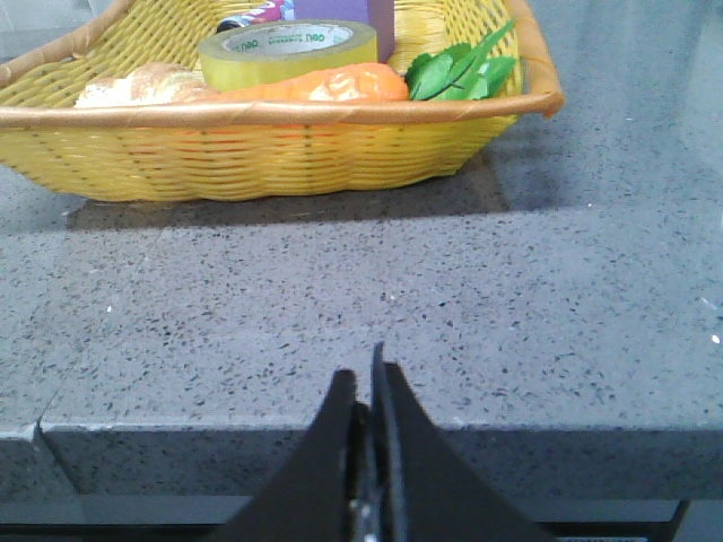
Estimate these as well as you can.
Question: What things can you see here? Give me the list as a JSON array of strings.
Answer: ["yellow basket", "roll of tape", "orange carrot-like item", "beige bread-like item", "green leaves", "purple box", "speckled grey counter", "dark gripper"]

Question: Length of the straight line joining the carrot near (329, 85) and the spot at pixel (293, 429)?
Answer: approximately 15.5 centimetres

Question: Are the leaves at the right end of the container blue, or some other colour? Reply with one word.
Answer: Green

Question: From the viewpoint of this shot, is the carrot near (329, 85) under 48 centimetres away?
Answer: yes

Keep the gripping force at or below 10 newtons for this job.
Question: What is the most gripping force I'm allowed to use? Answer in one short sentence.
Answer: The most you can use is 10 newtons.

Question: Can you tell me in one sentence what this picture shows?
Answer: A dark gripper points toward a yellow woven basket holding a roll of tape, a purple box and food-like items on a speckled grey stone surface.

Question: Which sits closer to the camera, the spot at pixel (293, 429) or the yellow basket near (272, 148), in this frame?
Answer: the spot at pixel (293, 429)

